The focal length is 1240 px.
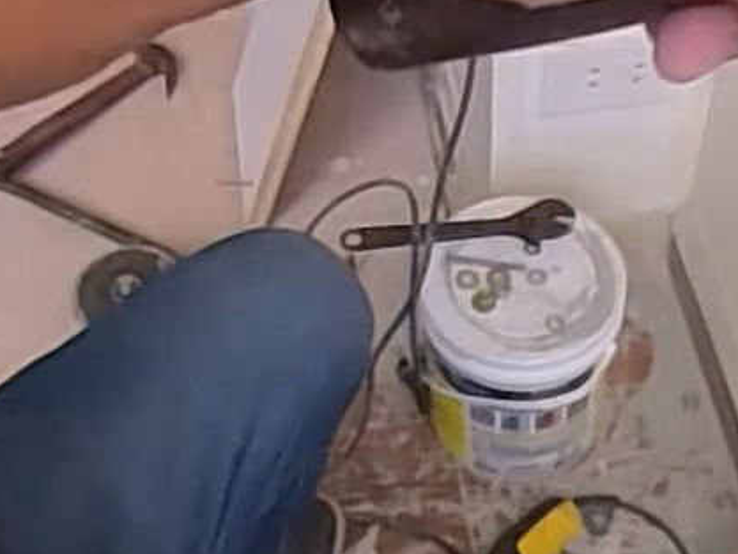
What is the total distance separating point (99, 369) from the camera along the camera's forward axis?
666 mm

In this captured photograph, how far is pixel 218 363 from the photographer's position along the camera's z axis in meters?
0.668

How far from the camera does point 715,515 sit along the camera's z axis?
1.086 metres

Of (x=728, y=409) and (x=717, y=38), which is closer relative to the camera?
(x=717, y=38)

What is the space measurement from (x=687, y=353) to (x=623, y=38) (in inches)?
13.87

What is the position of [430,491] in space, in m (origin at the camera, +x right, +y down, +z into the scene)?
(0.057, 0.193, 1.127)

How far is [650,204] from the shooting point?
1184 mm

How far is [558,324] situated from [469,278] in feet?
0.273

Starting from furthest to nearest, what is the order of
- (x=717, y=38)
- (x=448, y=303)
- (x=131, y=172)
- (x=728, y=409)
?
(x=131, y=172) > (x=728, y=409) > (x=448, y=303) > (x=717, y=38)

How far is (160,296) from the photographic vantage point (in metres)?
0.700

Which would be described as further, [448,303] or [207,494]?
[448,303]

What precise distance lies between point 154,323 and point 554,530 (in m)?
0.487

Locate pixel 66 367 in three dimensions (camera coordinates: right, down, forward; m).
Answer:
(-0.158, 0.047, 0.671)

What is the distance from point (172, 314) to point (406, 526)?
49.5cm

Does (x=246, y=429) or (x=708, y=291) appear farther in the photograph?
(x=708, y=291)

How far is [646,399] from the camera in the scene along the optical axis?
3.798 feet

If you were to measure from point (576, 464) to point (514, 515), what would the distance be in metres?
0.074

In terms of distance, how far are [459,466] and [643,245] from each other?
0.290m

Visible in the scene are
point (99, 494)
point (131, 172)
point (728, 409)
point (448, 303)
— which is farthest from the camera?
point (131, 172)

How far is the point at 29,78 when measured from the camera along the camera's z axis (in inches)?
14.57

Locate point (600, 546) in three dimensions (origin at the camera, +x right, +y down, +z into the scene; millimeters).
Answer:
(203, 235, 1083)

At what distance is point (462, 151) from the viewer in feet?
4.133

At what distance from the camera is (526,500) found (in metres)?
1.106
